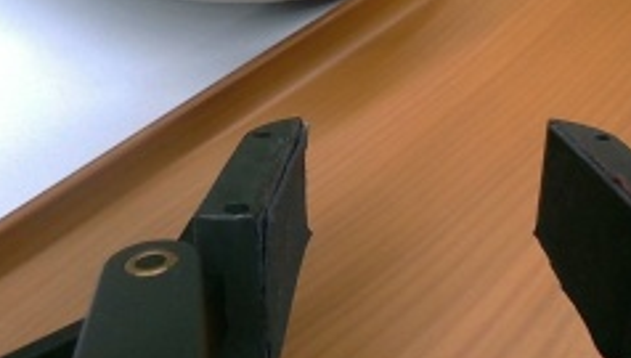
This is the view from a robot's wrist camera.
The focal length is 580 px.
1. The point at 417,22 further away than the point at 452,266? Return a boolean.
true
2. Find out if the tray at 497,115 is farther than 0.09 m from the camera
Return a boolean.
true
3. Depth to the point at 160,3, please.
approx. 0.214 m
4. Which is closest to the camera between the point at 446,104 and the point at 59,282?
the point at 59,282
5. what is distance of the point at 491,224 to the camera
approx. 0.194 m
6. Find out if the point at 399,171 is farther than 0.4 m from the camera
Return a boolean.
false
